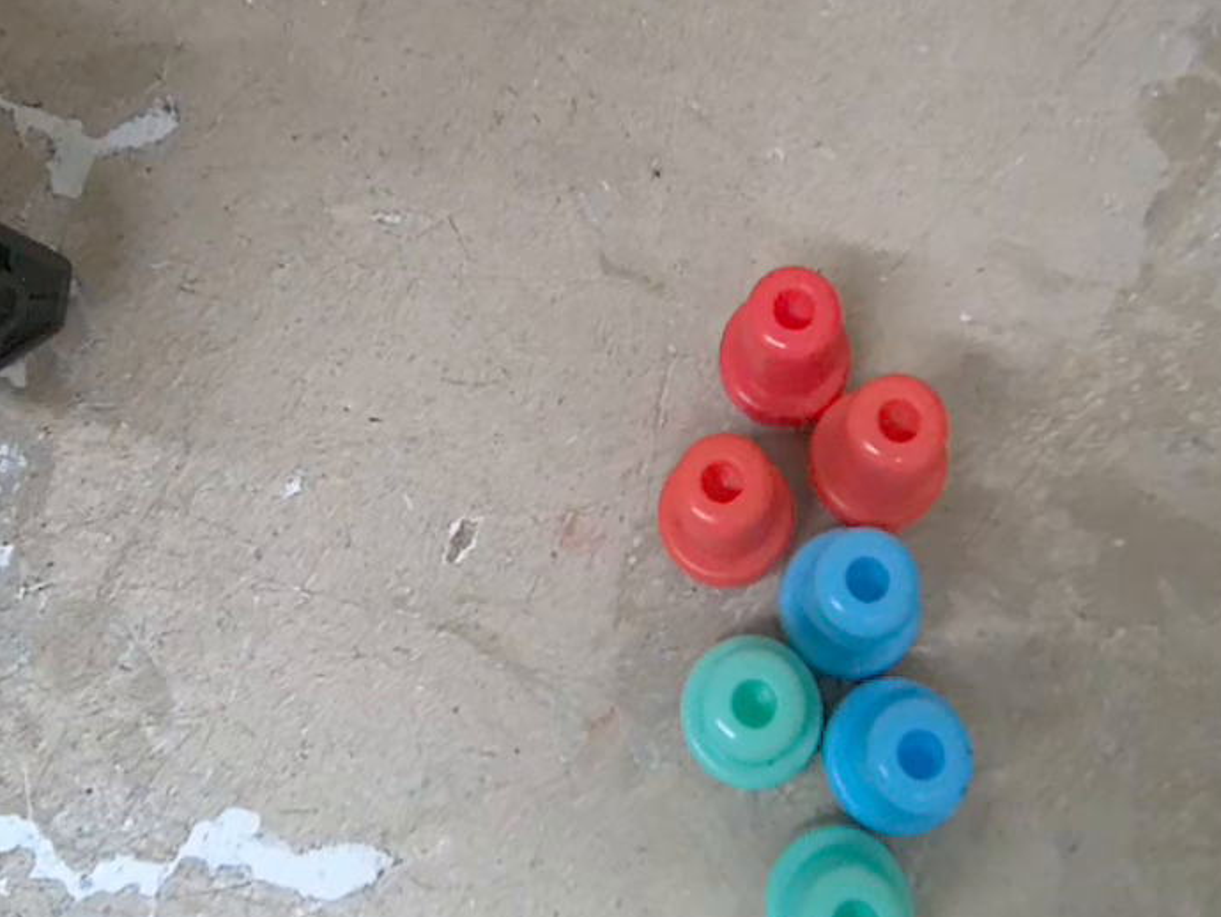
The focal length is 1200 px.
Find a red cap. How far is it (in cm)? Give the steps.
Pixel: (786, 342)
Endpoints: (785, 268), (785, 425)
Size in the image = 425 - 268 = 157 px
Actual size: about 3.0 cm
Distance = focal length * actual size / size in the image = 1200 * 3.0 / 157 = 22.9 cm
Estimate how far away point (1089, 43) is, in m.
0.26
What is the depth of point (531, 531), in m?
0.24
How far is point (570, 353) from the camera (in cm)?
25.5
